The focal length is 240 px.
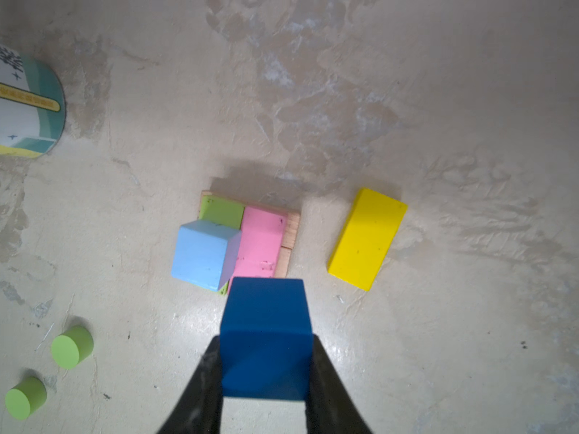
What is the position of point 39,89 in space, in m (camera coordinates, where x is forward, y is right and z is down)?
(0.171, -0.197, -0.094)

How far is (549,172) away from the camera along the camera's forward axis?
0.173 metres

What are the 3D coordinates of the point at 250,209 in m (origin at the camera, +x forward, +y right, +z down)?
(0.159, -0.026, -0.004)

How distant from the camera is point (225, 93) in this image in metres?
0.182

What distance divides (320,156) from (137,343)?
22.0 cm

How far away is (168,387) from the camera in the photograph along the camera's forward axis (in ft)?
0.690

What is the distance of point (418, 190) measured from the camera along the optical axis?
0.180 m

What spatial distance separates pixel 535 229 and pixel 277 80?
196mm

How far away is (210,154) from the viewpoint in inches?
7.36

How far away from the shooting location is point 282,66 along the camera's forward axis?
0.581 ft

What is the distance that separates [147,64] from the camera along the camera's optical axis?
0.183 meters

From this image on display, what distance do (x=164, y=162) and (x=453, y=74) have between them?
21.4 cm

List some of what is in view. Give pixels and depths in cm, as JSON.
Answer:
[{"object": "light-blue cube", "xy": [203, 253], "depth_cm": 13.2}, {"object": "dark-blue cube", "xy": [265, 319], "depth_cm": 8.2}]

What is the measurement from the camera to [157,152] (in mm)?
190

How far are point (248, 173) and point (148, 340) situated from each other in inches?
6.52
